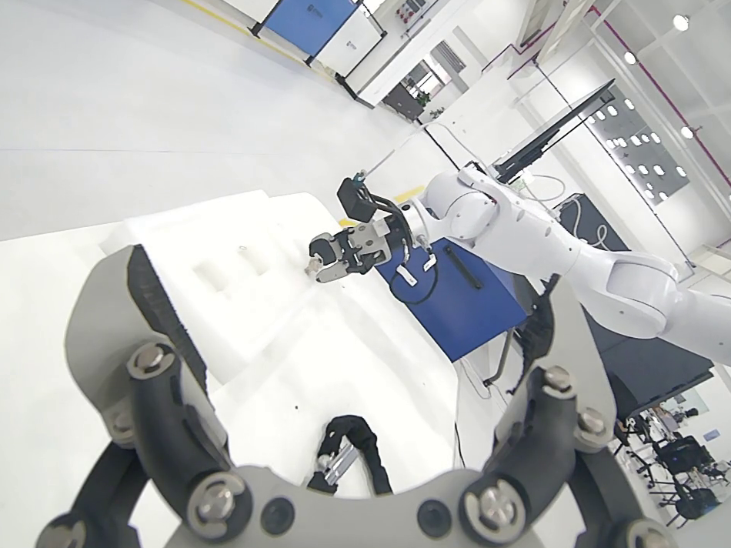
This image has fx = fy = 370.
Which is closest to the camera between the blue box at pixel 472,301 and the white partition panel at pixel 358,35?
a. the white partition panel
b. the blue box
b
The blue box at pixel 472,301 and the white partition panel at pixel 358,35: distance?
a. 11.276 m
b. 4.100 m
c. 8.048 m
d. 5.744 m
d
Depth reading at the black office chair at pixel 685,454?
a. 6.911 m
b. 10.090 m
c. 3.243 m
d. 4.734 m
d
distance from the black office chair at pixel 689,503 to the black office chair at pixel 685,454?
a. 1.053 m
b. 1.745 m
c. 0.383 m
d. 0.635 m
d
